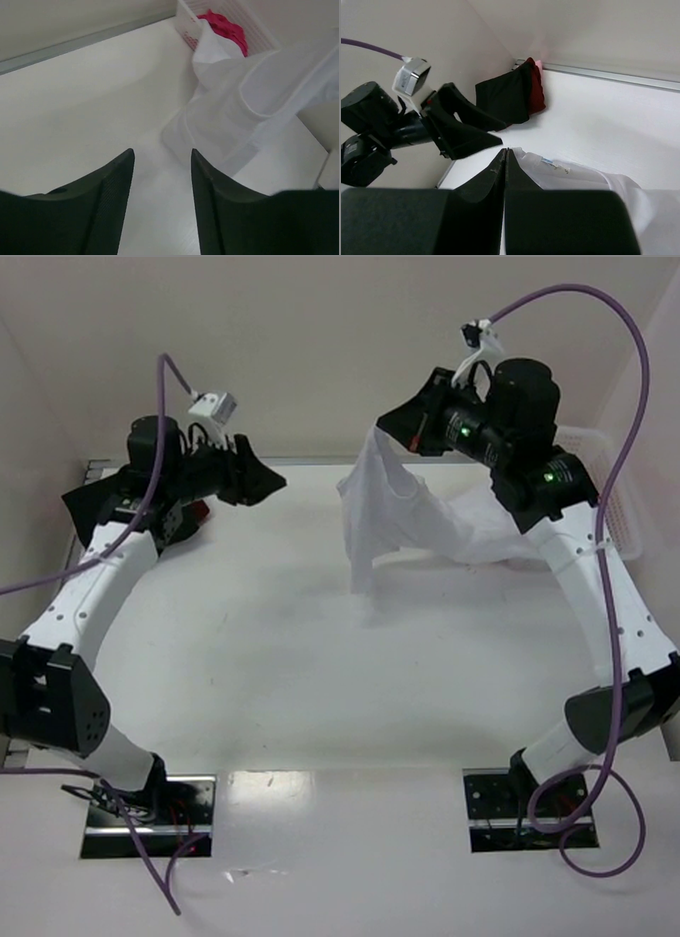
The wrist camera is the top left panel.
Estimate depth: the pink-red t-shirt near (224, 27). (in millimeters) ~680 mm.
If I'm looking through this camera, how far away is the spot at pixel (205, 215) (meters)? ~0.088 m.
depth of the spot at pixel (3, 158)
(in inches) ~14.1 in.
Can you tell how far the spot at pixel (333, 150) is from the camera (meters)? ~0.738 m.
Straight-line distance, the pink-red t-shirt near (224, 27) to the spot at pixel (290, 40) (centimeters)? ~21.4 cm.
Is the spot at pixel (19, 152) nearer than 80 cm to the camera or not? Yes.
